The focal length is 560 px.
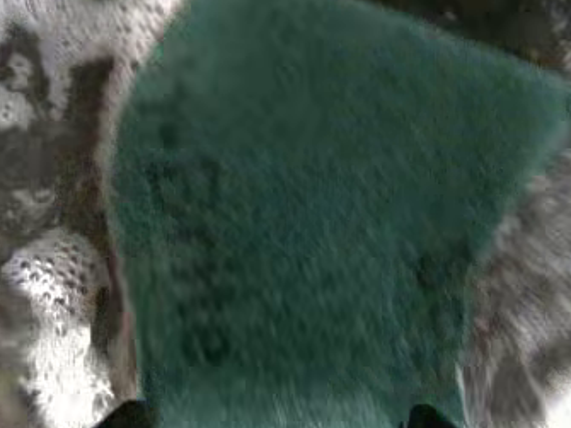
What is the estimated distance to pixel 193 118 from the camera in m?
0.10

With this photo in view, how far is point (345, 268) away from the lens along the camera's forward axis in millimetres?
102

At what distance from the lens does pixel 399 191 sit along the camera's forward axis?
4.00 inches

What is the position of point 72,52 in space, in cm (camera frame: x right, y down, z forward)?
(-3.9, -2.9, 10.1)

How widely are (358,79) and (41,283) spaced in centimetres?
7.1

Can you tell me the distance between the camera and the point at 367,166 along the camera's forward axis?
10.0 cm

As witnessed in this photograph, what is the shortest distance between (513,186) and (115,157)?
0.07 metres

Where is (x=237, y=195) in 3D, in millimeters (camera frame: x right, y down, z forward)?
(-8, -3, 98)

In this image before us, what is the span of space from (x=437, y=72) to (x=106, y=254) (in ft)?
0.23

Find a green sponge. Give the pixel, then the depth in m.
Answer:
(307, 222), 0.100 m

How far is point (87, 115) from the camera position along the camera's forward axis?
0.330 feet

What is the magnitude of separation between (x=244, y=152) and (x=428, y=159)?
0.03 meters

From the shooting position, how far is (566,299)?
11.3 cm

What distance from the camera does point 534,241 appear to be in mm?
109

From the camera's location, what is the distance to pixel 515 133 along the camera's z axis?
10.5 centimetres
